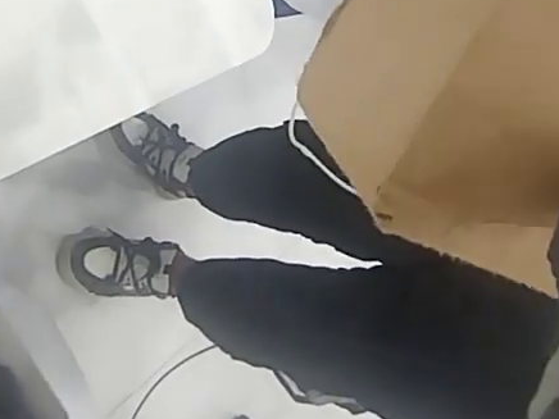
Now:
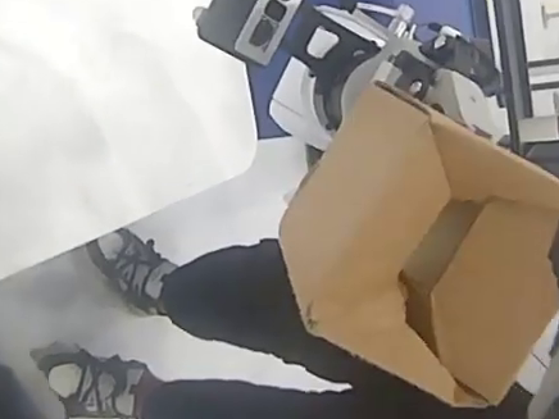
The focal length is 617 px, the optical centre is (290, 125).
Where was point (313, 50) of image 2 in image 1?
out of view
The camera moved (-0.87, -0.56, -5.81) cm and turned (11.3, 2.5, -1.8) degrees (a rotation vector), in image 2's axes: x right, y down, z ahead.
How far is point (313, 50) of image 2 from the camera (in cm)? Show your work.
Match in image 1: out of view, so can't triangulate
Estimated depth ≈ 39.5 cm
